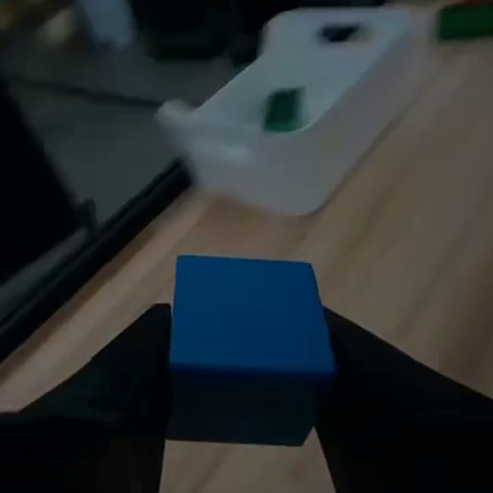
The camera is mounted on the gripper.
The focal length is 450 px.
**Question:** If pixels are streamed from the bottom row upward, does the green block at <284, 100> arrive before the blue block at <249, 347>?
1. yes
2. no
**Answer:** 2.

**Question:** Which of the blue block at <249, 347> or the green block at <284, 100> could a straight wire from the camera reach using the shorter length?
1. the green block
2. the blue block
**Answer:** 2.

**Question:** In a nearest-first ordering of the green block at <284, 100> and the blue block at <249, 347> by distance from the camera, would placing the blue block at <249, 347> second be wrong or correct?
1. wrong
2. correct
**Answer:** 1.

